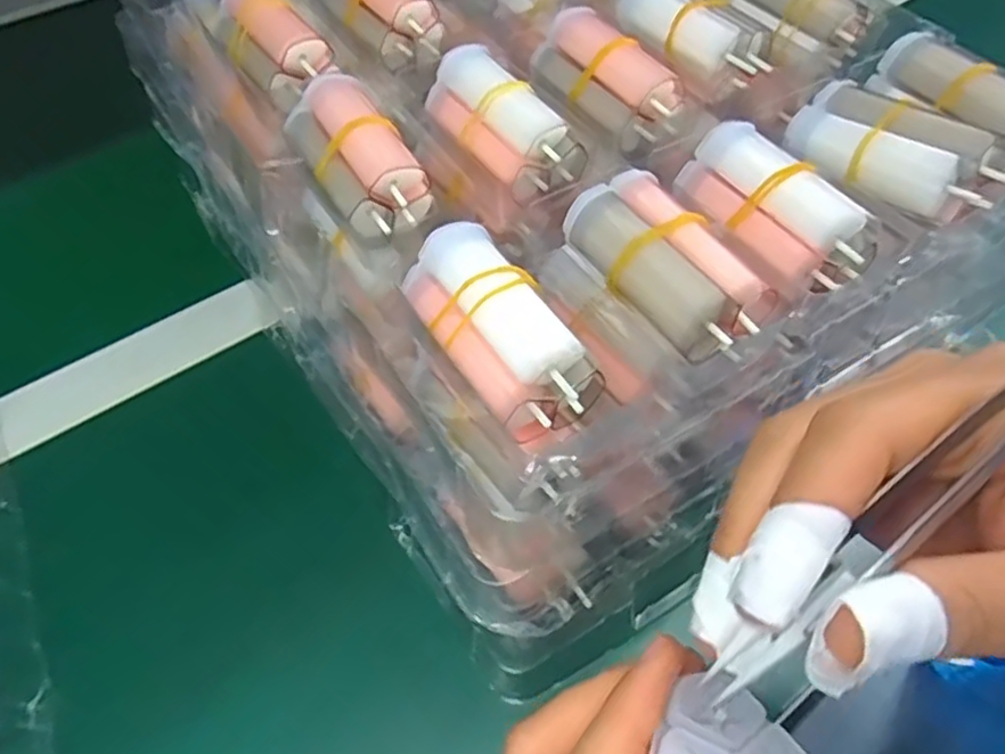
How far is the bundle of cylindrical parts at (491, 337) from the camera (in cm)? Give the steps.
Opposite edges: (427, 236), (575, 429)
Physical size ≈ 7.2 cm
Apparent size = √((575 − 427)² + (429 − 236)²) = 243 px
Focal length ≈ 720 px
Distance from the camera = focal length × physical size / apparent size = 720 × 7.2 / 243 = 21.3 cm
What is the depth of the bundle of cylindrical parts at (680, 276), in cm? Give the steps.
Opposite edges: (598, 184), (756, 331)
Physical size ≈ 6.8 cm
Apparent size = √((756 − 598)² + (331 − 184)²) = 216 px
Distance from the camera = focal length × physical size / apparent size = 720 × 6.8 / 216 = 22.7 cm
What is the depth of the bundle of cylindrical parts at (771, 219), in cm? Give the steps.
Opposite edges: (703, 137), (862, 265)
Physical size ≈ 6.8 cm
Apparent size = √((862 − 703)² + (265 − 137)²) = 204 px
Distance from the camera = focal length × physical size / apparent size = 720 × 6.8 / 204 = 24.0 cm
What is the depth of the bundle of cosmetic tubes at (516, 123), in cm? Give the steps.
Opposite edges: (441, 59), (571, 185)
Physical size ≈ 6.9 cm
Apparent size = √((571 − 441)² + (185 − 59)²) = 181 px
Distance from the camera = focal length × physical size / apparent size = 720 × 6.9 / 181 = 27.4 cm
